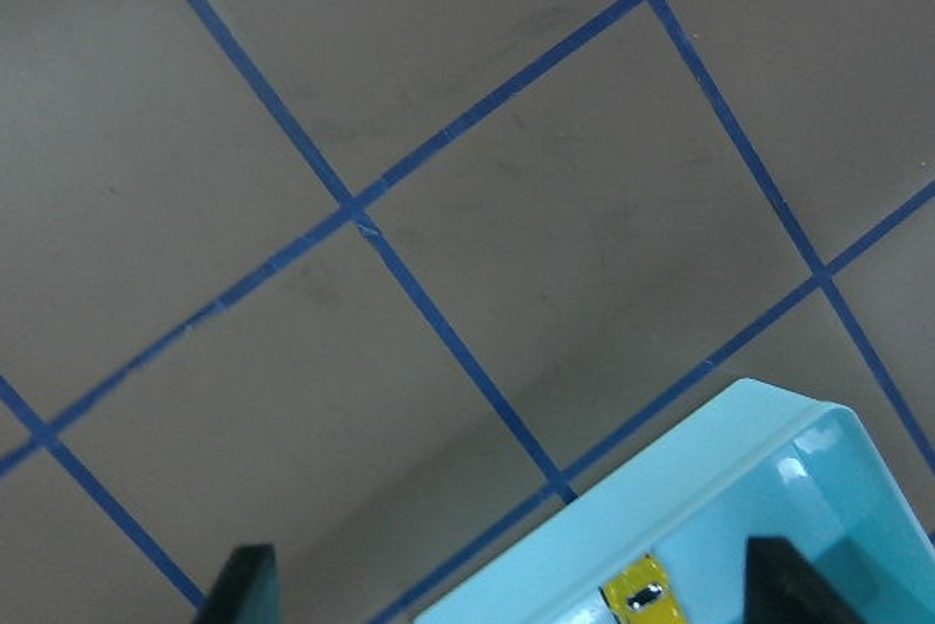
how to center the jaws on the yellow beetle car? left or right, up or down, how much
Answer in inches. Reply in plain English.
The alignment correction needed for the yellow beetle car in the gripper's own frame is 4.7 in right and 7.8 in down.
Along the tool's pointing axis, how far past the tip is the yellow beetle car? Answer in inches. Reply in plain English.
In the gripper's forward direction, the gap from the tips to the yellow beetle car measures 13.8 in.
